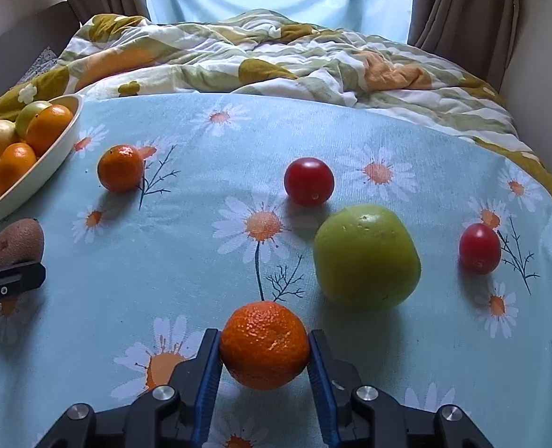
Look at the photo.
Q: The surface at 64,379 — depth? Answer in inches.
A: It's about 4.6 in away.
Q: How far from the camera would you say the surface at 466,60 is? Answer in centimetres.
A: Estimated at 92.1 cm.
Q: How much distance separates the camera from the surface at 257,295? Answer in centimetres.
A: Close to 15.1 cm.
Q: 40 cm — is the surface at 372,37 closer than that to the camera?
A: No
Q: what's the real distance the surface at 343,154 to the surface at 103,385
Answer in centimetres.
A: Somewhere around 22.6 cm.
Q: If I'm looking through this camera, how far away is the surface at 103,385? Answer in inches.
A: 4.7 in from the camera.
